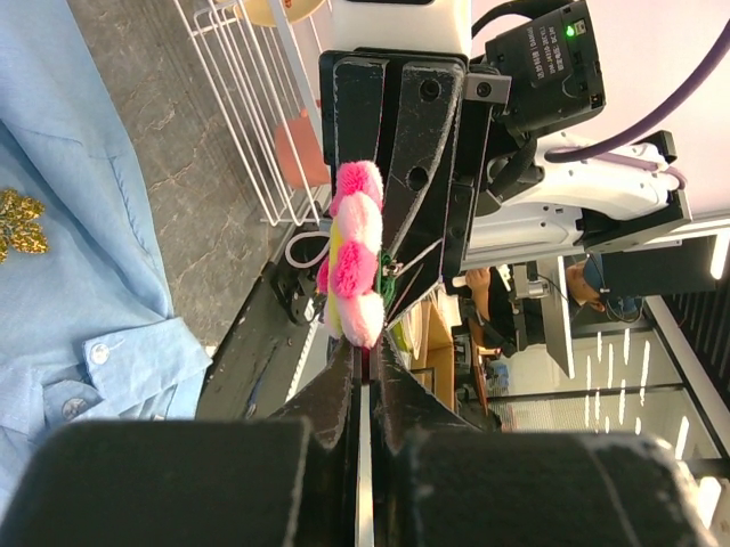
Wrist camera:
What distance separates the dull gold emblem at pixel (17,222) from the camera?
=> Estimated at 23.4 centimetres.
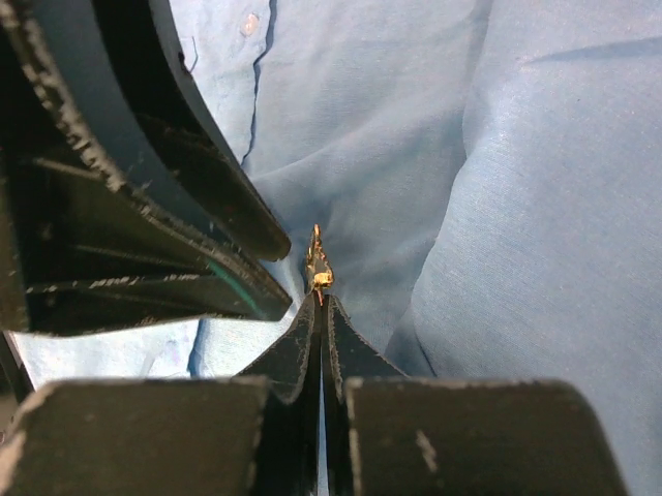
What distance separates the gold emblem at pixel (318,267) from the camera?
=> Estimated at 14.7 centimetres.
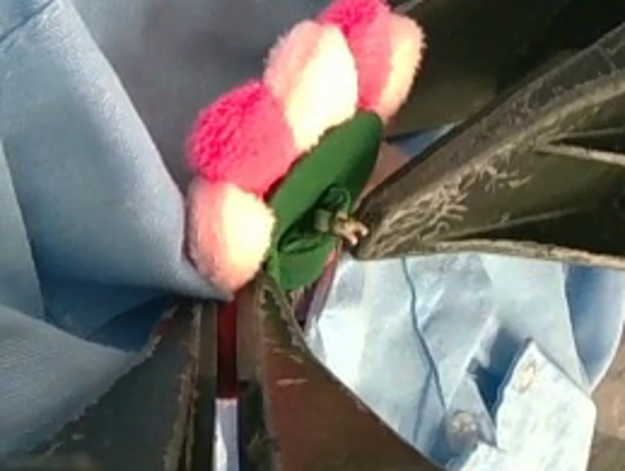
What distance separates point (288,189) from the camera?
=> Estimated at 13.3 centimetres.
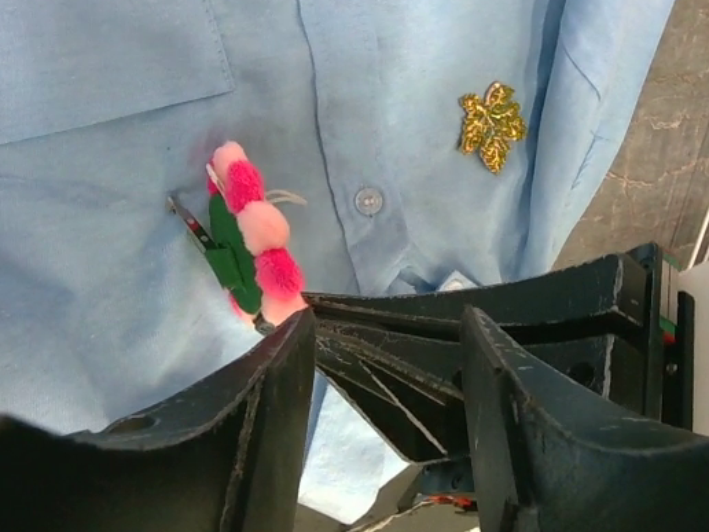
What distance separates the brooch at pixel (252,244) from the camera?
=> Estimated at 17.9 centimetres.
